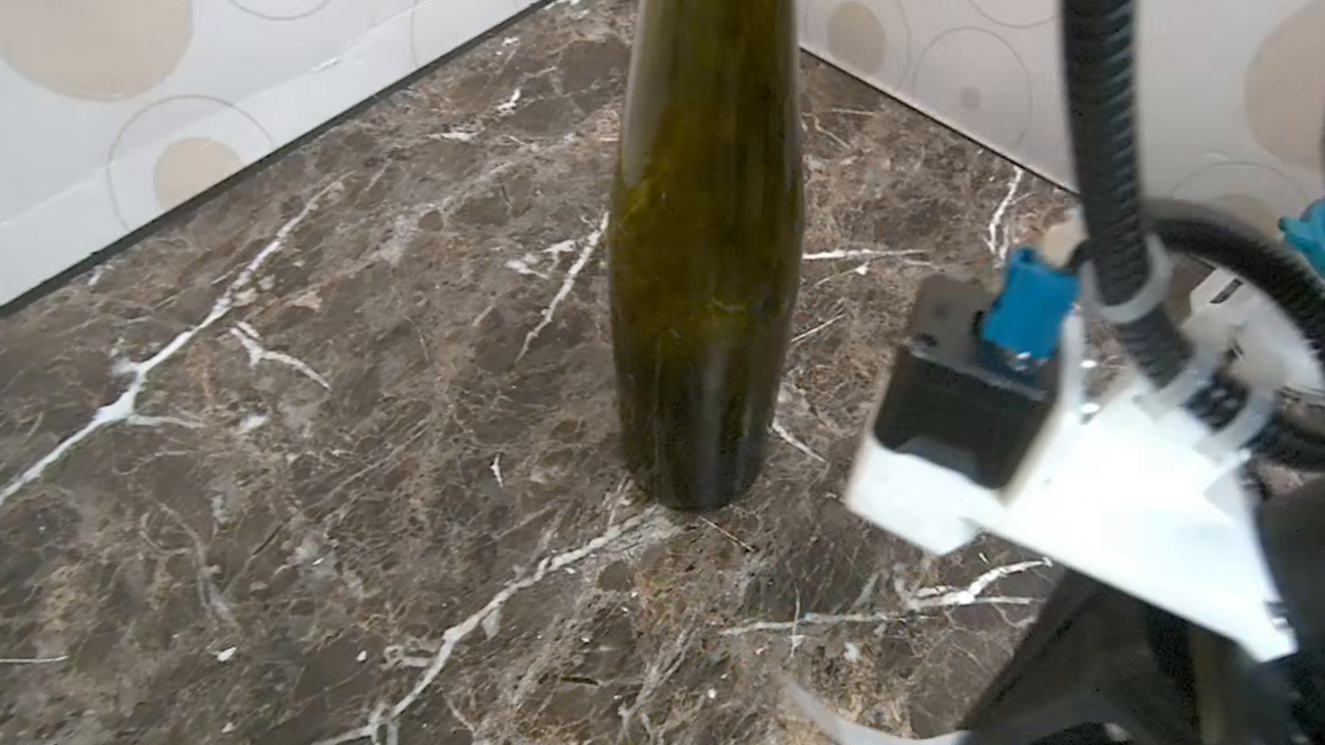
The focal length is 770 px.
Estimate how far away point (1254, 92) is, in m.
0.51
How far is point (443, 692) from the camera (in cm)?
33.4
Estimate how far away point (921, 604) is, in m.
0.38
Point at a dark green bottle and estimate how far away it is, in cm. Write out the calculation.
Location: (705, 252)
Edges: (619, 145), (800, 145)
Apparent span = 800 - 619 = 181 px
True span ~ 5.9 cm
Depth = focal length * true span / apparent span = 770 * 5.9 / 181 = 25.1 cm
